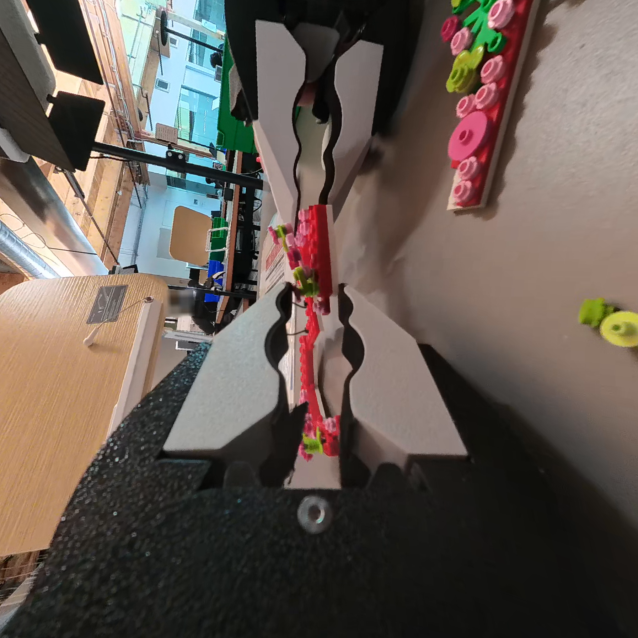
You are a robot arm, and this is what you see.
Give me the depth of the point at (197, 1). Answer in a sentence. I'd estimate 4.555 metres.
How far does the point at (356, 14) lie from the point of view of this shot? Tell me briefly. Roughly 0.142 metres from the viewpoint.
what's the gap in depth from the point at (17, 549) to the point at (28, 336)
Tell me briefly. Around 0.118 metres, I think.
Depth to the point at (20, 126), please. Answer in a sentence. I'd estimate 0.391 metres.
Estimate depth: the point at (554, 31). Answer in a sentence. Its depth is about 0.091 metres.
